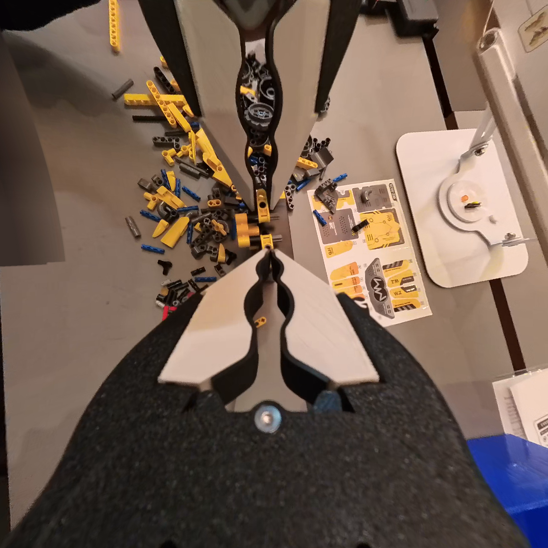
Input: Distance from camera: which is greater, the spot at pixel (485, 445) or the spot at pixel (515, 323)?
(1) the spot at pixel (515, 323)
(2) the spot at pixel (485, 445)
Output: (1)
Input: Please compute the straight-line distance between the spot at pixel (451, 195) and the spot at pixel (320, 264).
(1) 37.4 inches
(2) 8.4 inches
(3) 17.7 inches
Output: (2)
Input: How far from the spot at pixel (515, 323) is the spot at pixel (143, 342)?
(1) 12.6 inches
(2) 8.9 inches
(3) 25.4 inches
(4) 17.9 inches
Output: (4)
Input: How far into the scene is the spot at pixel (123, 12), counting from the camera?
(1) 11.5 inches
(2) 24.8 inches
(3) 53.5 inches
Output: (1)
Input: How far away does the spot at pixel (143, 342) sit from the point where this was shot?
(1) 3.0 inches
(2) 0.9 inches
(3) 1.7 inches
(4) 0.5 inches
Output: (1)
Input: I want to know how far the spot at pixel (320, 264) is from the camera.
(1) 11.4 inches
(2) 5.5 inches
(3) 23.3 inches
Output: (1)
